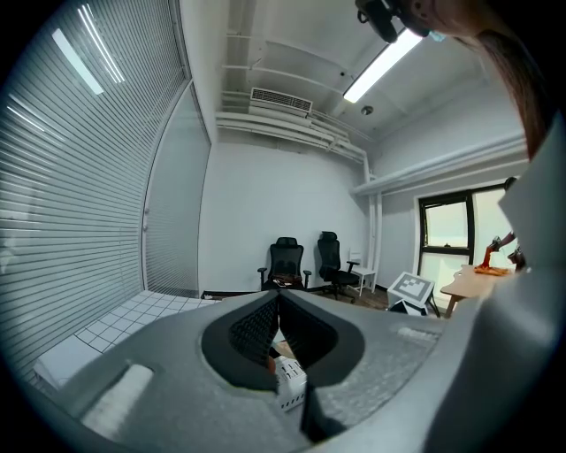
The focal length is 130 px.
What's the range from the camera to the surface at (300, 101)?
150.3 cm
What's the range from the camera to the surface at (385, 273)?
212.2 cm
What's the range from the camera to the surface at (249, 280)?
202.4 cm
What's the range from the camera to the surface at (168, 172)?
81.2 cm
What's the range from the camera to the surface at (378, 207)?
225.3 cm
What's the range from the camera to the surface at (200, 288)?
162.7 cm
